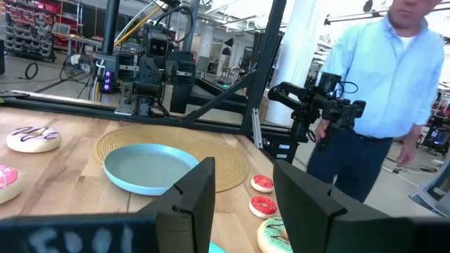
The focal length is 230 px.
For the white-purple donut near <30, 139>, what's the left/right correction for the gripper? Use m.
left by 0.320
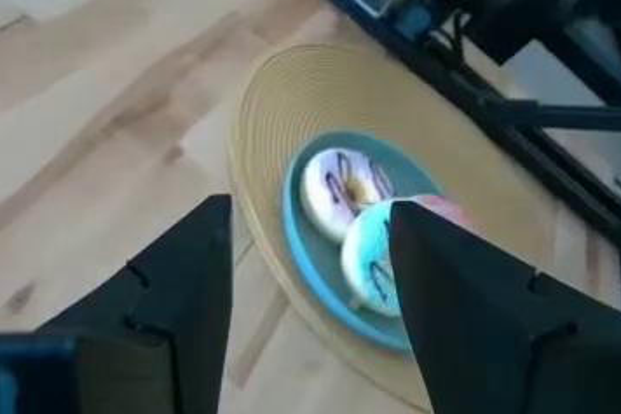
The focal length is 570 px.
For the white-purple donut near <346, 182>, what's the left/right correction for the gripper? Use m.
right by 0.048
